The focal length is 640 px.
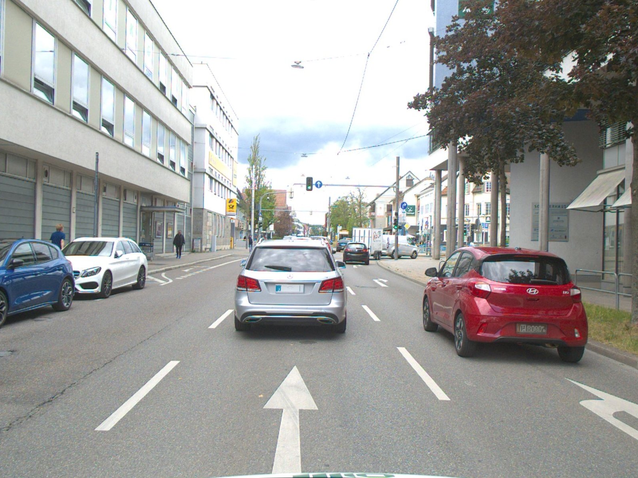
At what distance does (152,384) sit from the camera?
666 cm

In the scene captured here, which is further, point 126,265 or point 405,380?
point 126,265

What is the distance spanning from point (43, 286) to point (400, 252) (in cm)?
4644

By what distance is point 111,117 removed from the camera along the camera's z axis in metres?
29.3

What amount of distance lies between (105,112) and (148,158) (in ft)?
16.9

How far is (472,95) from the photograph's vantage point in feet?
58.7

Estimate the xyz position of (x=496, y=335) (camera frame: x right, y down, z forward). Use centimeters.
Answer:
(223, 116, 815)

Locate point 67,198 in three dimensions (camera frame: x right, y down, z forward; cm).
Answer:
(-993, -154, 2524)

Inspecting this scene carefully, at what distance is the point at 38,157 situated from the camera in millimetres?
21611

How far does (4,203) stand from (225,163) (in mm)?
46409

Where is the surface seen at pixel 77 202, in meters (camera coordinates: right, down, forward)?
(-9.89, -1.44, 26.21)

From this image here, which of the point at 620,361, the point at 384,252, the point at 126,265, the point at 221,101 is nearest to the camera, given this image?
the point at 620,361

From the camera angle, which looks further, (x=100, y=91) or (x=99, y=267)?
(x=100, y=91)

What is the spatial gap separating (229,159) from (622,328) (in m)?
61.1

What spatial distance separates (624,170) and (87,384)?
19838mm

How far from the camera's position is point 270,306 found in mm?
9424

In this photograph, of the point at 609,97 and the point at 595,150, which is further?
the point at 595,150

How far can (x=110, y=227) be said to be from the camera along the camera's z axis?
30926 mm

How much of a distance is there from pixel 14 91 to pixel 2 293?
9813mm

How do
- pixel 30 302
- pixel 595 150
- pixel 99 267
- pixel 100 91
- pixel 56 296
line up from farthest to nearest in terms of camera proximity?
pixel 595 150 > pixel 100 91 > pixel 99 267 > pixel 56 296 > pixel 30 302

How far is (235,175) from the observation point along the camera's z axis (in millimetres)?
74310

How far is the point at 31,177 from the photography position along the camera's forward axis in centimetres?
2208

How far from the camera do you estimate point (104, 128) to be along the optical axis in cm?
2917
